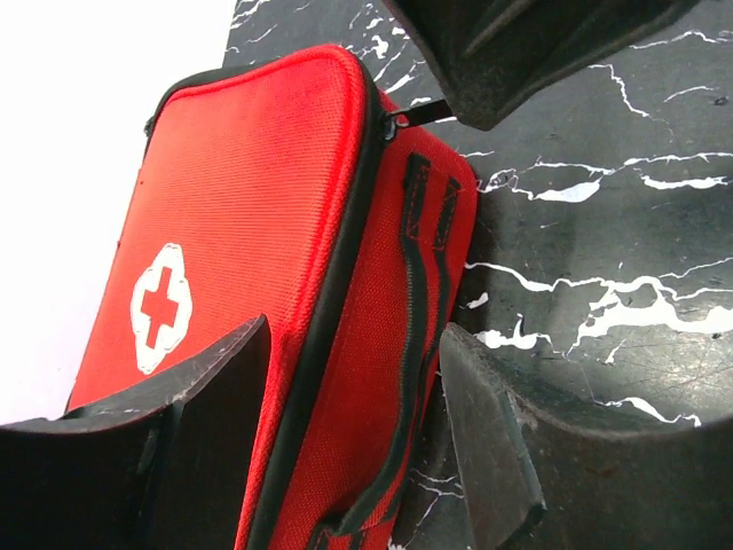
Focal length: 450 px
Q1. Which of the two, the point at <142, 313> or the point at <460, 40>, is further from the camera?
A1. The more distant is the point at <142, 313>.

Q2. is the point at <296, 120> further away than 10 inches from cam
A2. No.

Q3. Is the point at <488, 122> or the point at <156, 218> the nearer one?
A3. Looks like the point at <488, 122>.

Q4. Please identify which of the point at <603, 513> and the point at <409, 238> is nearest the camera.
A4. The point at <603, 513>, it seems.

